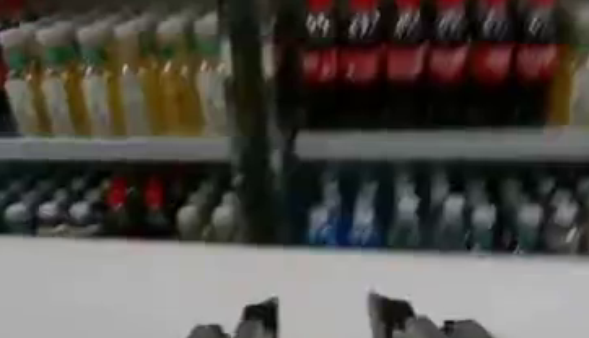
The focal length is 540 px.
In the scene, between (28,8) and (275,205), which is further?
(28,8)

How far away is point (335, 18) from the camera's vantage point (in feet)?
2.97

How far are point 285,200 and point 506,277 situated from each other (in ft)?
1.86

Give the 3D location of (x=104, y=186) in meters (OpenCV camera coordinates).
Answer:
(-0.401, 0.037, 1.159)

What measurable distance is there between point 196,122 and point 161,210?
18.7cm

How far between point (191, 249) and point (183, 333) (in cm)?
11.5

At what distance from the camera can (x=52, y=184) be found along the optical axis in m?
1.20

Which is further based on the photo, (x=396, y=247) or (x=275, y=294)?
(x=396, y=247)

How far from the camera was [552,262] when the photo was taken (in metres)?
0.40

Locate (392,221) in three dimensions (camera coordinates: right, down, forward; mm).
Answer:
(182, 98, 986)

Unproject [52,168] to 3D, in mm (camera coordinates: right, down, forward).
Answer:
(-560, -1, 1272)

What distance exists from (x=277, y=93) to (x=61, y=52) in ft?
1.39

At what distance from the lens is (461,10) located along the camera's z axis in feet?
2.87

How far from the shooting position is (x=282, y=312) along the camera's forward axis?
14.37 inches

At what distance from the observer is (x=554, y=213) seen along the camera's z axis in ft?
3.11

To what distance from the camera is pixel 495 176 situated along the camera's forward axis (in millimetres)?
1095

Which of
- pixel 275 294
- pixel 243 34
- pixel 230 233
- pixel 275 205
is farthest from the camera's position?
pixel 230 233

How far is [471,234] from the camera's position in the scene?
3.137 feet

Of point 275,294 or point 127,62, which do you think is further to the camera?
point 127,62

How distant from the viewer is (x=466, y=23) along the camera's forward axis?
88.2 centimetres

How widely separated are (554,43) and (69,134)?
0.86m

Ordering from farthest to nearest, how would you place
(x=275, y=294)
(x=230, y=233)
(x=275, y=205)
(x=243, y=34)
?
(x=230, y=233) → (x=275, y=205) → (x=243, y=34) → (x=275, y=294)

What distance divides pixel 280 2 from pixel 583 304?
0.65 metres
